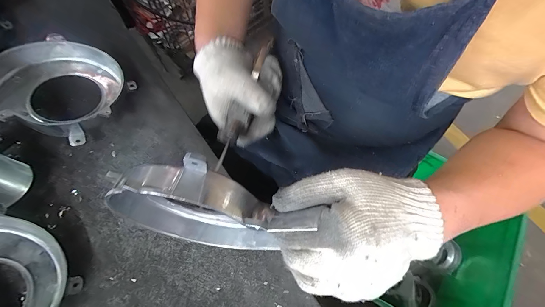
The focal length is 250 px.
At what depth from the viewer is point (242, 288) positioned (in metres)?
0.292

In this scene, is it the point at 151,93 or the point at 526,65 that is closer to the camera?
the point at 526,65

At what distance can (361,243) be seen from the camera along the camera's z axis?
17.5cm

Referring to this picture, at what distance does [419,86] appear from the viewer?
26.2 centimetres

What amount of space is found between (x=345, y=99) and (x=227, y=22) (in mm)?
195

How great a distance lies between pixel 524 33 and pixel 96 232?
0.461 meters

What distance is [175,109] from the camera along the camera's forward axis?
0.375m

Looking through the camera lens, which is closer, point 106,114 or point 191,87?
point 106,114

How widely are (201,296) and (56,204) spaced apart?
0.709 feet

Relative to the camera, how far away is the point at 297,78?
36.1 centimetres

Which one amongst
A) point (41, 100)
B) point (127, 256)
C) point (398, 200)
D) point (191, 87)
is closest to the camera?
point (398, 200)

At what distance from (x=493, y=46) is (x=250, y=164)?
319 mm

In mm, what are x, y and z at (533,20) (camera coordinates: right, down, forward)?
(186, -95, 179)

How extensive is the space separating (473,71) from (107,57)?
45.2 cm

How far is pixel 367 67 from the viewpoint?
0.803ft

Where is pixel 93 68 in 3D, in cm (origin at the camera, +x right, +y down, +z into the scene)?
(-26.1, -12.4, 37.4)

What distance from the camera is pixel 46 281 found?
0.279 meters

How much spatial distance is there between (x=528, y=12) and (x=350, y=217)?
0.192 metres

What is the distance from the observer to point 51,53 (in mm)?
355

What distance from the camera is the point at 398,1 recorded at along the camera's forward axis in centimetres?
24.1

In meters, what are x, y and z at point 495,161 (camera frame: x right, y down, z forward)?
(0.226, 0.008, 0.254)

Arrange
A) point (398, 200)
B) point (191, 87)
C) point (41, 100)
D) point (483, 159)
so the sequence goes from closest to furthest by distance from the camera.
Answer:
point (398, 200) < point (483, 159) < point (41, 100) < point (191, 87)

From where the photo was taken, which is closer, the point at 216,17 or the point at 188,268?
the point at 188,268
